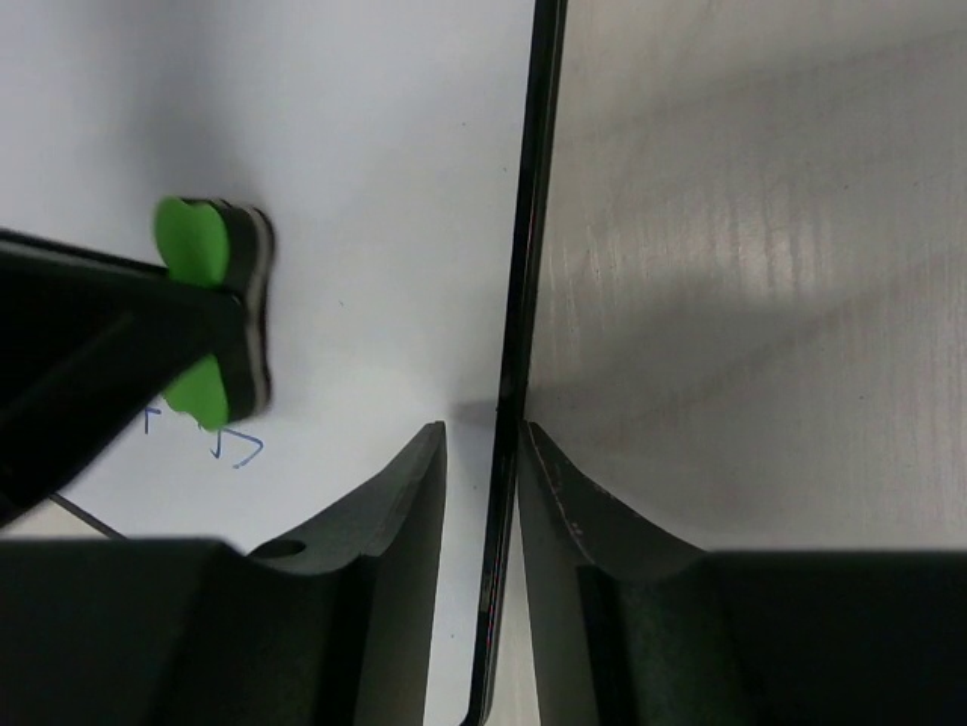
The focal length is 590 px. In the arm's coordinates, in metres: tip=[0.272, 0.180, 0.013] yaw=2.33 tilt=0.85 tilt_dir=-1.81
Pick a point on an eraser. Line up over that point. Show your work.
Eraser: pixel (194, 250)
Going straight down, the gripper lands at: (493, 433)
Error right in the picture ≈ -0.095 m
Error up in the picture ≈ 0.048 m
Picture right, in the arm's axes = (cos(yaw), sin(yaw)) = (cos(2.33), sin(2.33)) = (-0.688, 0.725)
Picture up, in the arm's axes = (-sin(yaw), cos(yaw)) = (-0.725, -0.688)
Move = error right × picture right + error up × picture up = -0.095 × (-0.688, 0.725) + 0.048 × (-0.725, -0.688) = (0.031, -0.102) m
Goal = tip + move = (0.272, 0.180) + (0.031, -0.102) = (0.303, 0.078) m
Distance to move = √(0.031² + (-0.102)²) = 0.107 m
Lined up to begin with (within 0.02 m)? 0.107 ≥ 0.02, so no
